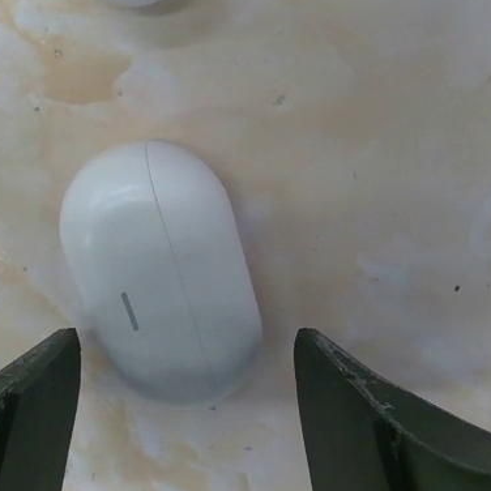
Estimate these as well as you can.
the closed white case physical width:
0.040 metres.
longest side of the closed white case:
0.063 metres.
